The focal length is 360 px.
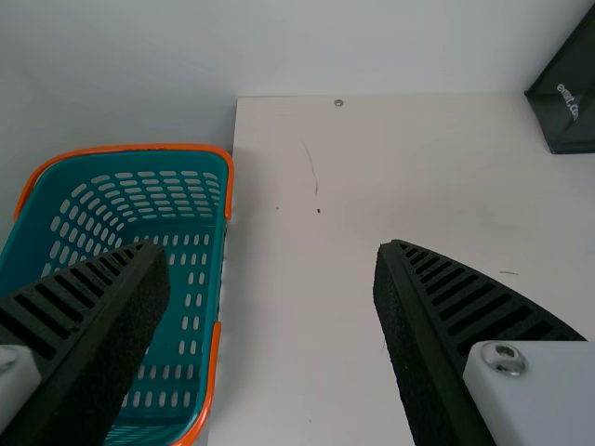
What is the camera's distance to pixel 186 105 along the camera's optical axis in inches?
24.37

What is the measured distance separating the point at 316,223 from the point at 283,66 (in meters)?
0.253

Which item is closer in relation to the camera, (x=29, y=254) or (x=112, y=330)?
(x=112, y=330)

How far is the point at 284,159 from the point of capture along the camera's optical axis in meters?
0.540

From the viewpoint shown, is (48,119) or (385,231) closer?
(385,231)

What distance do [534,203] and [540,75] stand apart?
0.225 meters

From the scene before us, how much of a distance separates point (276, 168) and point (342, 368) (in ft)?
0.934

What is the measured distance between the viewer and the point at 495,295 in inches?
3.39

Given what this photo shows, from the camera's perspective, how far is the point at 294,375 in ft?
1.316

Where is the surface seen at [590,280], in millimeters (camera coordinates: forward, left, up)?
(445, -363, -78)

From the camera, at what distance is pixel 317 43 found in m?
0.522

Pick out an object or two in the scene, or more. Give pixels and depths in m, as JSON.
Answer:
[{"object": "teal basket", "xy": [168, 156], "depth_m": 0.492}]

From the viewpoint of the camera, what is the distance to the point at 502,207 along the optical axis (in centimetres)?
49.5

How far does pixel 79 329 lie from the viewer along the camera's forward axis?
0.078 m

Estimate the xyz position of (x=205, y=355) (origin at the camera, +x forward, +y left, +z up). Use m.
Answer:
(0.344, 0.087, -0.132)

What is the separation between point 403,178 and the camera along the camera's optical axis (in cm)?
52.0

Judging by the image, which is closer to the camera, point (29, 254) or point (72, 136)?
point (29, 254)

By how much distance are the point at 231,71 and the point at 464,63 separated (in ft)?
1.178
